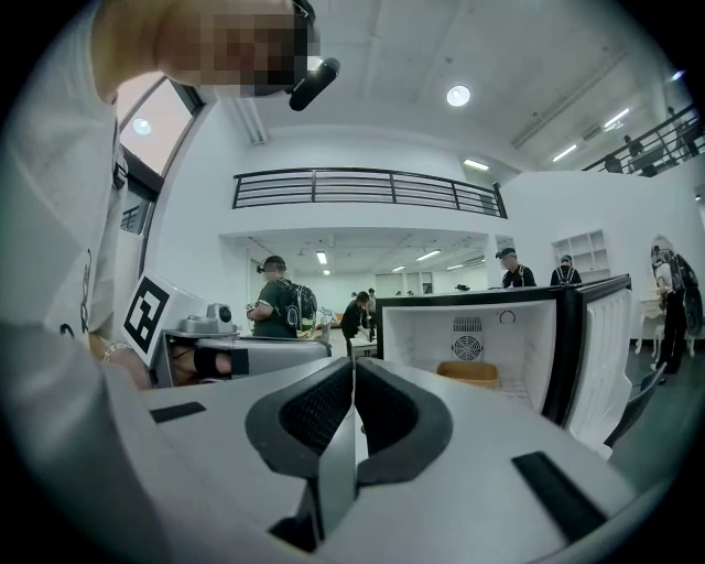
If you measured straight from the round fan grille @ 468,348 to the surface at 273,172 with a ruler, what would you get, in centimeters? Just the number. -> 381.8
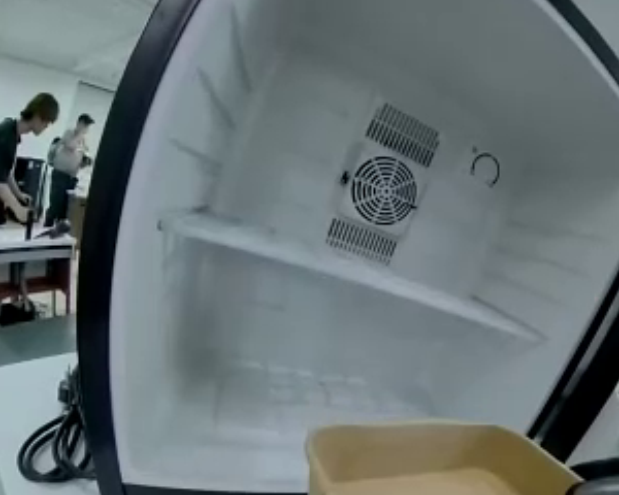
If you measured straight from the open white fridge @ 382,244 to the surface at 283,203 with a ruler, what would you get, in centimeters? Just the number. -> 12.8
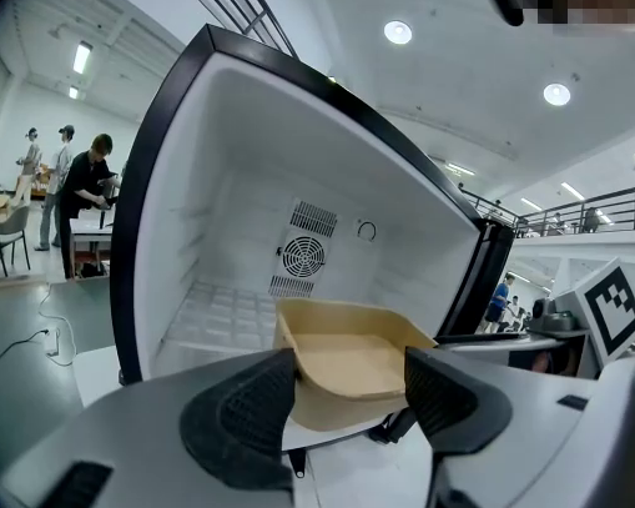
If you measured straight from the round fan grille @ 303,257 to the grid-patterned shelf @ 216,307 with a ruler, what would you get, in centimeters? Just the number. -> 17.1
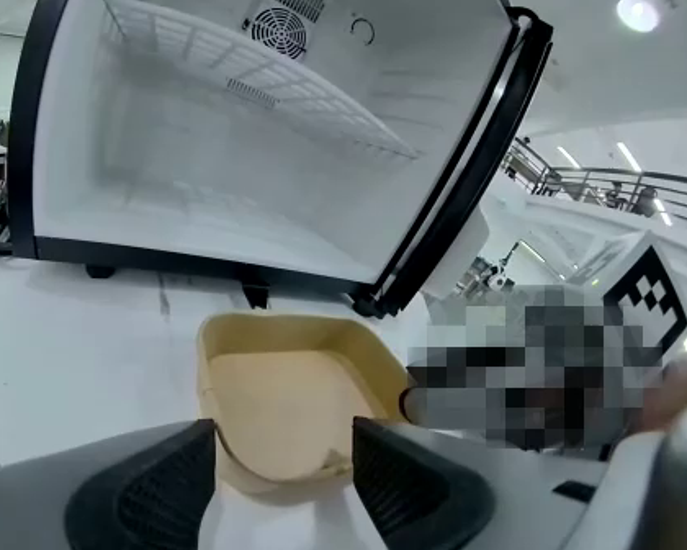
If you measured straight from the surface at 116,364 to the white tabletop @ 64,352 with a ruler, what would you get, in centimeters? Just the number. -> 4.0
